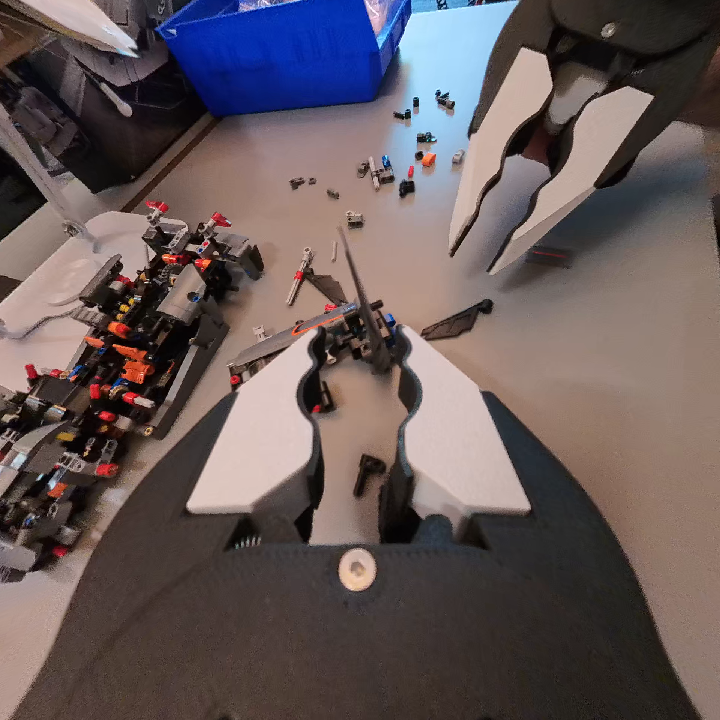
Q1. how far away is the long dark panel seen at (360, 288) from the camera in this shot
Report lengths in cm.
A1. 17.8

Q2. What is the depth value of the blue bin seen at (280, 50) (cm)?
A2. 37.7

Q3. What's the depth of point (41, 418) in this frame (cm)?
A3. 20.1

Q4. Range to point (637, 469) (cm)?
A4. 16.0

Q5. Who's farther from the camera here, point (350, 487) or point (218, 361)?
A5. point (218, 361)

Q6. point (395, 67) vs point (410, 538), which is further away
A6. point (395, 67)

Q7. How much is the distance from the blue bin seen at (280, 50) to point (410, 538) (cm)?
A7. 54.2

